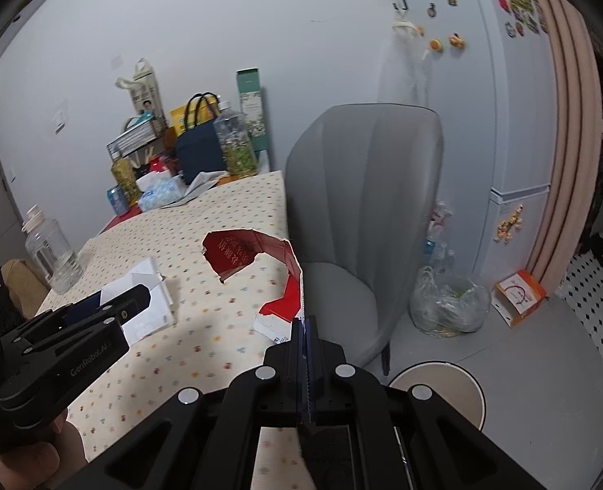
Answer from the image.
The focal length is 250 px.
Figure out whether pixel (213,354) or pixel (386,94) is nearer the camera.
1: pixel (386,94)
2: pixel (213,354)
2: pixel (213,354)

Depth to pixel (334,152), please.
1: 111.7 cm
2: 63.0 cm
2: 63.0 cm

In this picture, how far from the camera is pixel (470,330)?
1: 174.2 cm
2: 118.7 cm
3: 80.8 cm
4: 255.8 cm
3: 80.8 cm

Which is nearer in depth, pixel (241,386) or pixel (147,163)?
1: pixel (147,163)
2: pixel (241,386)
2: pixel (241,386)

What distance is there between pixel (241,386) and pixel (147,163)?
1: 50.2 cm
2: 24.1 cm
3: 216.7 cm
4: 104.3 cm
4: 104.3 cm

